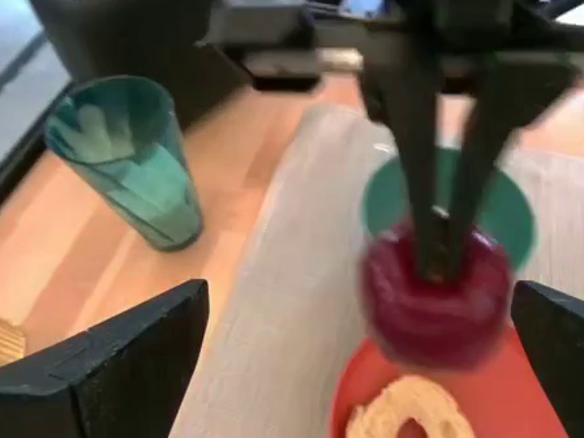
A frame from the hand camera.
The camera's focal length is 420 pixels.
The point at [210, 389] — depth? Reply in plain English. Approximately 36.1 cm.
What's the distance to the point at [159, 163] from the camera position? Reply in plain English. 32.0 cm or so.
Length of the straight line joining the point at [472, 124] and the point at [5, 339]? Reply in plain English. About 40.9 cm apart.
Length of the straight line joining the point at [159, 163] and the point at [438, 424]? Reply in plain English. Estimated: 29.0 cm.
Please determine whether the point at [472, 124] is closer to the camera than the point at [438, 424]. yes
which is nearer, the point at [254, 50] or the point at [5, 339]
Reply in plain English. The point at [254, 50], by the look of it.
